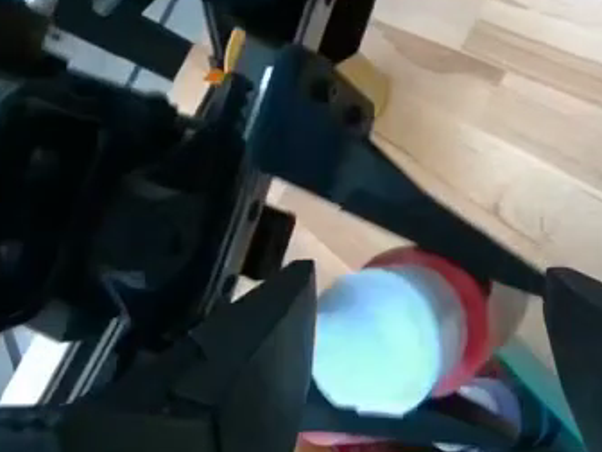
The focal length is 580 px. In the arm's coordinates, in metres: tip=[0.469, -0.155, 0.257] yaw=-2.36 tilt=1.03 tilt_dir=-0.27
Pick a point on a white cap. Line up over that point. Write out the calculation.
White cap: pixel (377, 341)
Spot straight below the gripper: (432, 287)
Error right in the image ≈ -0.009 m
Error up in the image ≈ -0.009 m
Image right, in the arm's axes = (cos(yaw), sin(yaw)) = (cos(-2.36), sin(-2.36)) = (-0.710, -0.704)
Image up, in the arm's axes = (-sin(yaw), cos(yaw)) = (0.704, -0.710)
Move = error right * image right + error up * image up = -0.009 * (-0.710, -0.704) + (-0.009) * (0.704, -0.710) = (0.000, 0.013) m
New position = tip + move = (0.469, -0.155) + (0.000, 0.013) = (0.469, -0.142) m
Distance to move = sqrt(0.000^2 + 0.013^2) = 0.013 m
Already lined up (within 0.02 m)? 0.013 < 0.02, so yes
